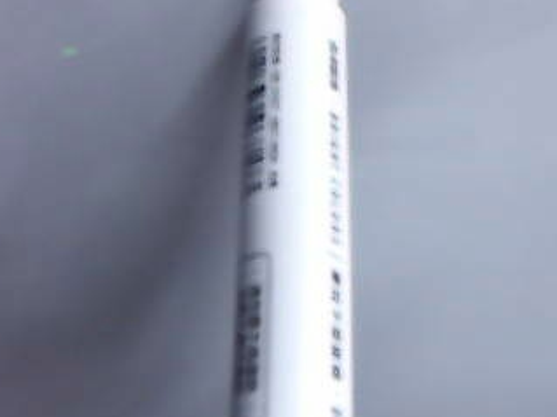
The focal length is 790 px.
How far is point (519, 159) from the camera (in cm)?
15.7
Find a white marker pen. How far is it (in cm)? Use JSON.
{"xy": [290, 412], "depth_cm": 9.4}
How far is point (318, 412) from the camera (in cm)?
9.5
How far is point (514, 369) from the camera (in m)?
0.185
